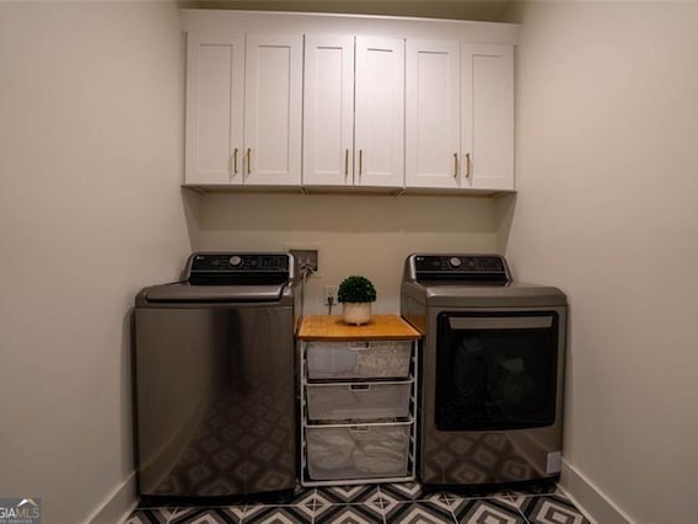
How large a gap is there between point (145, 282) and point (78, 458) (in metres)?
0.65

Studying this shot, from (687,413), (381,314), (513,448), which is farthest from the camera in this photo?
(381,314)

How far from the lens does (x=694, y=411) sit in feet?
2.89

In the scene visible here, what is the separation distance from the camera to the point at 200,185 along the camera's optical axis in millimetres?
1736

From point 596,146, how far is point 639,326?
691 mm

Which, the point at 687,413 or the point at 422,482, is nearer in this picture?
the point at 687,413

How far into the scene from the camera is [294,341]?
136cm

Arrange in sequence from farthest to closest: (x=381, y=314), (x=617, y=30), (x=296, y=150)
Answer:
(x=381, y=314) > (x=296, y=150) > (x=617, y=30)

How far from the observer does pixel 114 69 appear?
118cm

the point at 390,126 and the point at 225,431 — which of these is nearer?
the point at 225,431

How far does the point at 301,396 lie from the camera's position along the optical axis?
55.7 inches

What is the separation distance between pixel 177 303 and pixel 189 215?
754 mm

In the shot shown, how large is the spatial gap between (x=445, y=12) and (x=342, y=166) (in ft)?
3.87

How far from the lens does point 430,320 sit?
1.37 metres

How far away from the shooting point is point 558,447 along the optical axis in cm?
139

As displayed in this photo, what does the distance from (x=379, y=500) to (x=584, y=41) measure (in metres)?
2.13

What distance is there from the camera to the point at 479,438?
1.38m

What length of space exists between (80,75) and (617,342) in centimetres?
205

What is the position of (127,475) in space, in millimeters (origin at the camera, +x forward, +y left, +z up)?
(1298, 895, -862)

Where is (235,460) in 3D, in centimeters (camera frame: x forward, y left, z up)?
(133, 47, -83)

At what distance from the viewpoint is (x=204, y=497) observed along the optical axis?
4.40 feet

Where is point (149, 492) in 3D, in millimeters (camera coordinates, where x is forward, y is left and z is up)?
(1318, 819, -947)

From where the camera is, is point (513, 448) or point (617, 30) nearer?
point (617, 30)
